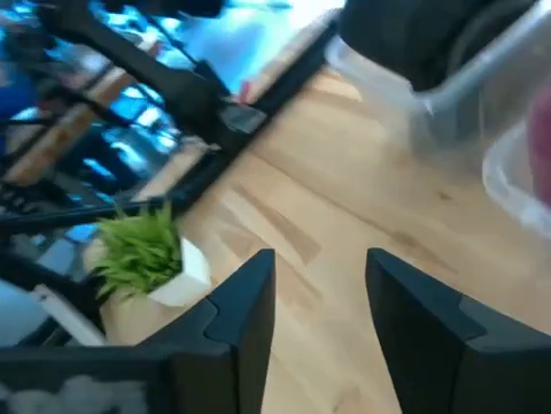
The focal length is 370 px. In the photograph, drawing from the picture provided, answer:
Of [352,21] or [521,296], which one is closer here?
[521,296]

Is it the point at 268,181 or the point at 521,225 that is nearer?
the point at 521,225

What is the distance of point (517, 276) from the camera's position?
0.333 metres

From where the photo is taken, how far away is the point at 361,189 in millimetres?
492

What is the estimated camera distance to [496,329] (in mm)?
60

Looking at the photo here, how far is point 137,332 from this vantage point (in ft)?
1.876

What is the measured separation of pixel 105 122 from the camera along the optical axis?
5.188 ft

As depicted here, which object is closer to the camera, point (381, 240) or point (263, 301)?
point (263, 301)

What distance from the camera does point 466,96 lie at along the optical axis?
0.310 m

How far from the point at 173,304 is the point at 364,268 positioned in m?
0.270

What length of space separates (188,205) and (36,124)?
1.362m

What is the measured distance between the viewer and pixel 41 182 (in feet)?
5.186

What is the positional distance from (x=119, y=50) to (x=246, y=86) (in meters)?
0.261

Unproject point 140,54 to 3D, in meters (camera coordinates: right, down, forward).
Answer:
(-0.215, -0.243, 0.604)

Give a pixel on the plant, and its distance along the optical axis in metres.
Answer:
(145, 255), 0.459 metres

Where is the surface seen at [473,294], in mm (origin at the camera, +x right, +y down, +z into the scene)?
(188, 83, 344)

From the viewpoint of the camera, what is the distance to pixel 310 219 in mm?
512

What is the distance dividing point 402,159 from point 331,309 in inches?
8.53
